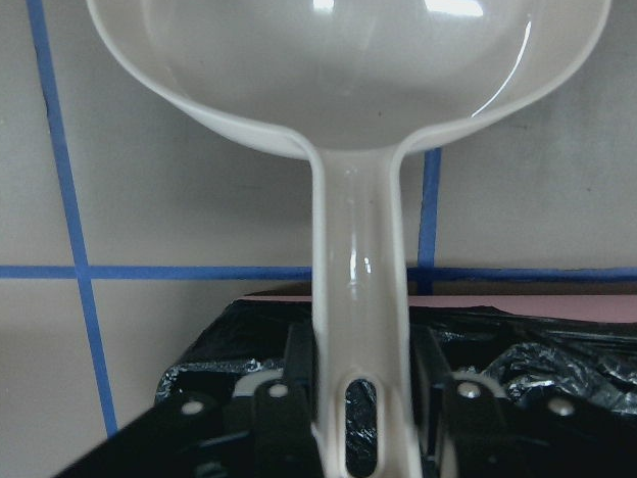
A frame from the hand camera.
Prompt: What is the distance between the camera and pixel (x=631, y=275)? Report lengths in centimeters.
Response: 28.9cm or so.

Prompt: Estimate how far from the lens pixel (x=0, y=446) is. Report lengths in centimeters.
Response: Maybe 34.4cm.

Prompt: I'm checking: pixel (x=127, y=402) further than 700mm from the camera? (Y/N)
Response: N

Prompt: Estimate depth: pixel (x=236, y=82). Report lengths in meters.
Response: It's 0.222m away.

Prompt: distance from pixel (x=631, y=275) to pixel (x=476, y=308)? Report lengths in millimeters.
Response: Approximately 112mm.

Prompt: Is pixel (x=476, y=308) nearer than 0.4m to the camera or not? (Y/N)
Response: Y

